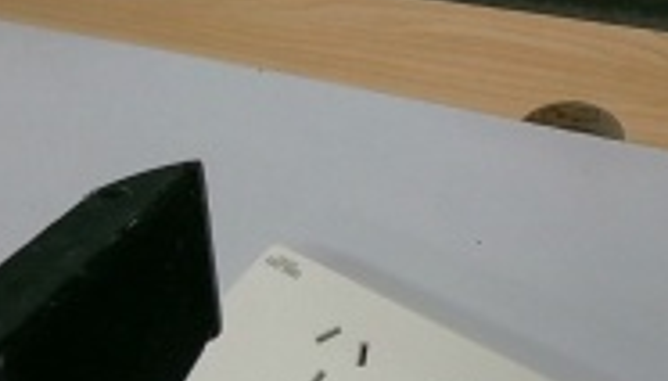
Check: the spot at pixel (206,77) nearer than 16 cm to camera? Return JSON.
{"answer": false}
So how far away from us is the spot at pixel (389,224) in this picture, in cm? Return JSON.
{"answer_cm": 30.3}
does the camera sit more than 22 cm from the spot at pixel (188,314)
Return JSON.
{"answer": false}
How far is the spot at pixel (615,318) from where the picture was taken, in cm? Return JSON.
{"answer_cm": 25.0}
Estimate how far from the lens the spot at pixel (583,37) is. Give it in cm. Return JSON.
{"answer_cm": 38.0}
